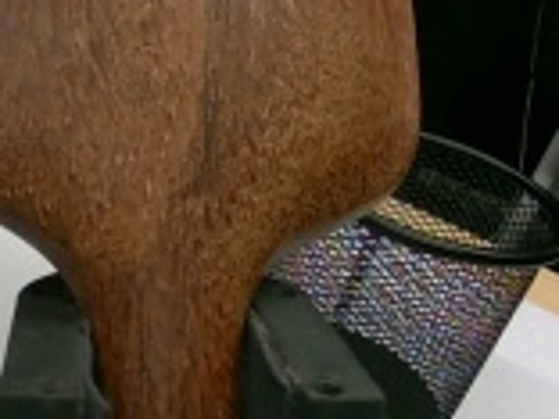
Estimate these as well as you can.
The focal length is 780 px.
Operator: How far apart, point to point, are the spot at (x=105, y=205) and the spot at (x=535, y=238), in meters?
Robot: 0.219m
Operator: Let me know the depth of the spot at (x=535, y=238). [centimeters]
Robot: 27.9cm
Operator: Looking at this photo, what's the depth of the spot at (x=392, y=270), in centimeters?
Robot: 24.3cm
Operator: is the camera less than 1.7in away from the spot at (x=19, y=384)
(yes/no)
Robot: no
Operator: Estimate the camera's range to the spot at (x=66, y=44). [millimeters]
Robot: 84mm
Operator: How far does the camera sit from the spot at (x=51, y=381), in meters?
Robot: 0.071m
